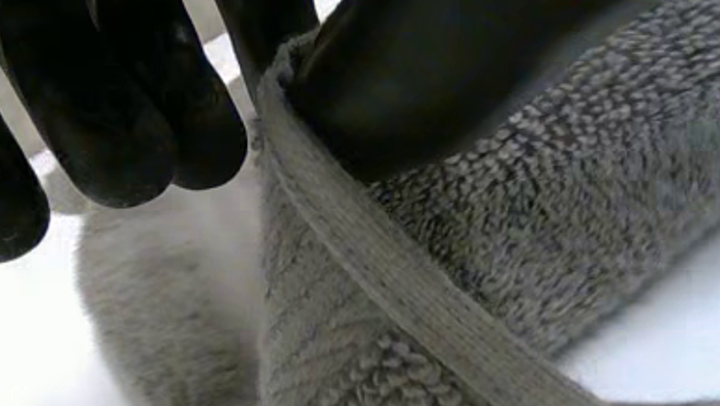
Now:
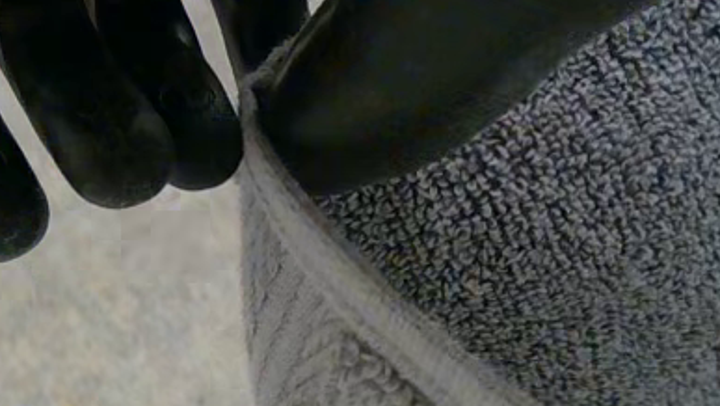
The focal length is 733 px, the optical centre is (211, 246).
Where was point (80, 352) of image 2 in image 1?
out of view
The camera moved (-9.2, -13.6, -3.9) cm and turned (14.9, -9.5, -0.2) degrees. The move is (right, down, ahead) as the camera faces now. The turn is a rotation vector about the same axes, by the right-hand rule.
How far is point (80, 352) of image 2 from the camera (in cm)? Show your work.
Match in image 1: out of view, so can't triangulate
Depth ≈ 64.9 cm
